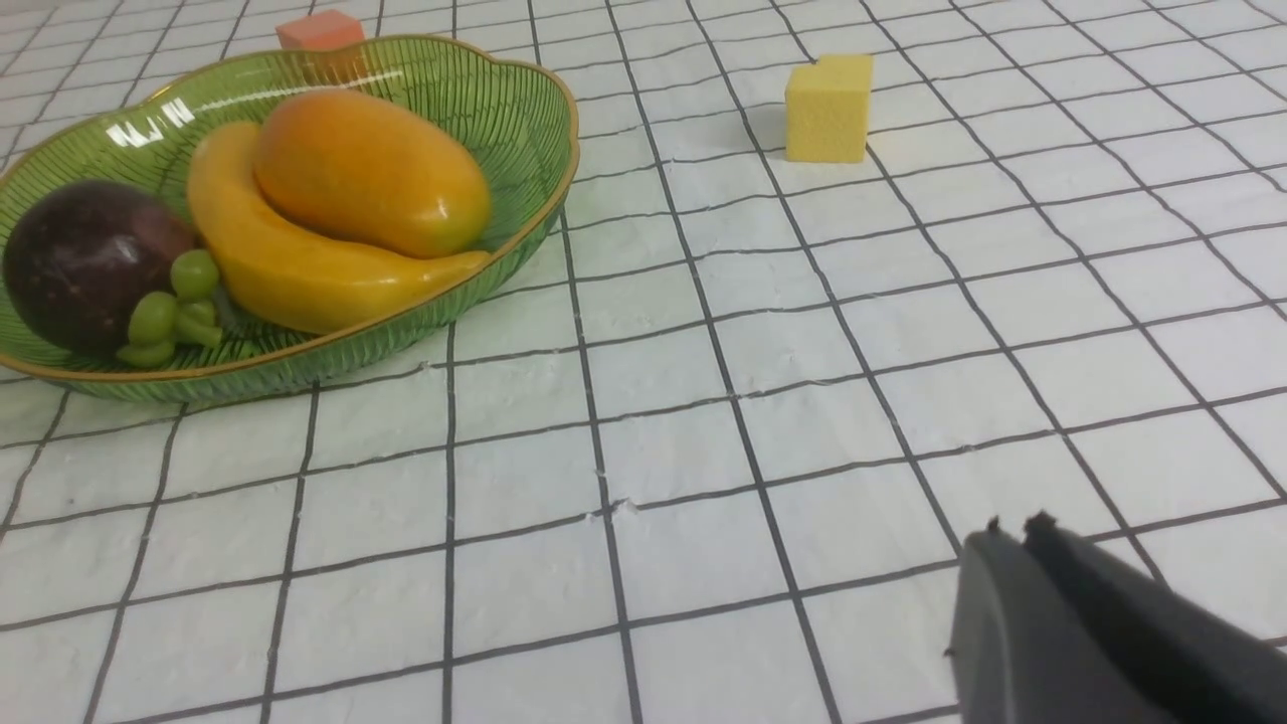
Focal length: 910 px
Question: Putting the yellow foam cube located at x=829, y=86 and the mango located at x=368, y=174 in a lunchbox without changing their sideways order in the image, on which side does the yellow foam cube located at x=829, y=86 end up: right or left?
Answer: right

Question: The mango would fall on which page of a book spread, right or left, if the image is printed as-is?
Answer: left

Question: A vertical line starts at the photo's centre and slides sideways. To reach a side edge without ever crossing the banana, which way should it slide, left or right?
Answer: right

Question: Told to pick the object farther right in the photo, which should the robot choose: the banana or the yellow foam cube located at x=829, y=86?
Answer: the yellow foam cube

